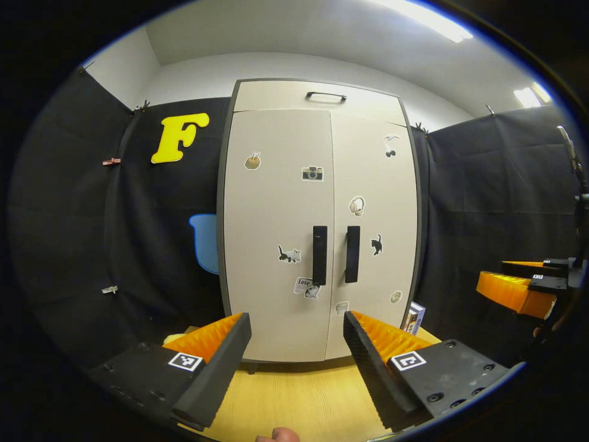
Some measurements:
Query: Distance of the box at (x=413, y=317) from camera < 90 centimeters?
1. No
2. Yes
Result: 2.
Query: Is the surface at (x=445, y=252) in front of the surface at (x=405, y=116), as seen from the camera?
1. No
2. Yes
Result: 1.
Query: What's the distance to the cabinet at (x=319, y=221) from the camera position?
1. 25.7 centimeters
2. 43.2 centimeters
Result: 2.
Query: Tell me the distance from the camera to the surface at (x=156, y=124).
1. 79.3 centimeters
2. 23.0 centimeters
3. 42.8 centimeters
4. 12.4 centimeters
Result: 1.
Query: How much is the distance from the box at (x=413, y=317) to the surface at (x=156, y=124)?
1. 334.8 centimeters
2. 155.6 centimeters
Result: 2.
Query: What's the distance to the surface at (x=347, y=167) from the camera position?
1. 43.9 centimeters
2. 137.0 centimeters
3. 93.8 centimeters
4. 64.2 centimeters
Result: 1.
